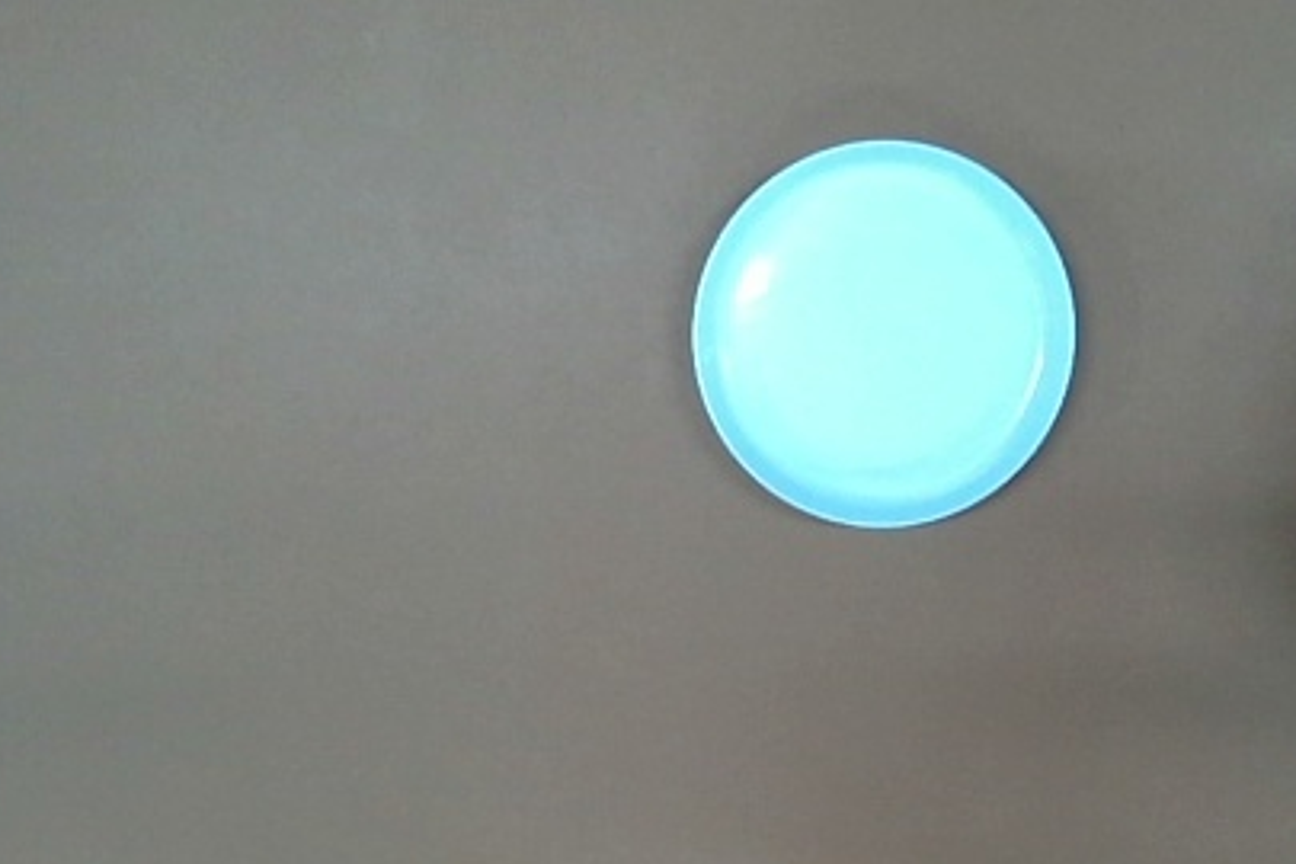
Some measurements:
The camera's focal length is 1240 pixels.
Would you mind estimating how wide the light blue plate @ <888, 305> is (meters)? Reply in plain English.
Best guess: 0.184 m.
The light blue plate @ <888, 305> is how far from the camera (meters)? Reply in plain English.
0.611 m.
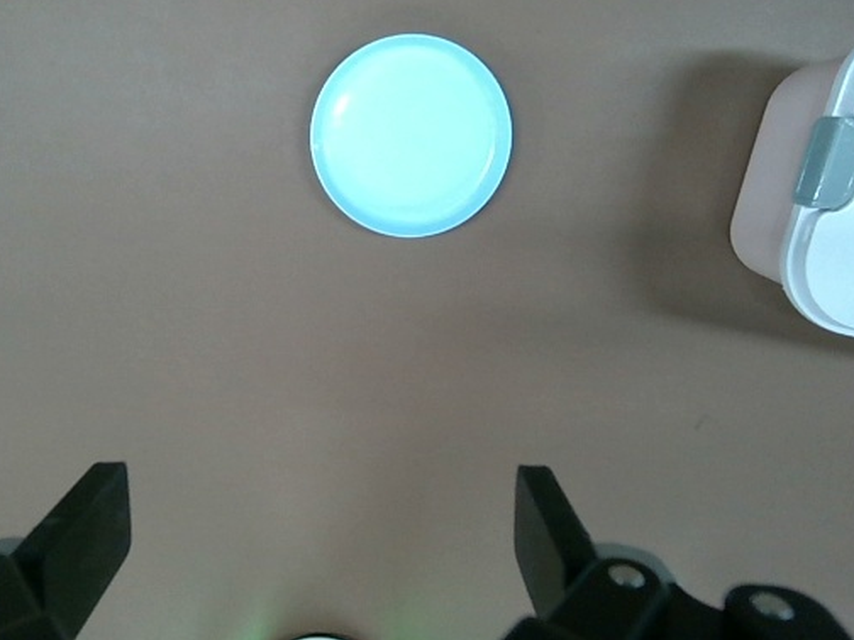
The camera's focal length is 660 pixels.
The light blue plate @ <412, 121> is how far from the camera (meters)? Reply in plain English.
0.615 m.
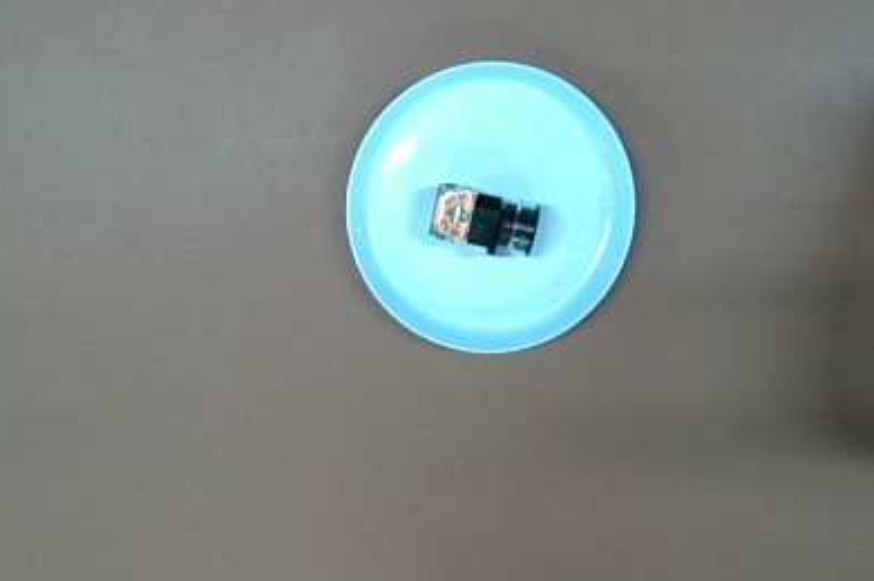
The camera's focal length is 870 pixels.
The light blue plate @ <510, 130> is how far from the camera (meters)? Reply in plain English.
0.557 m.
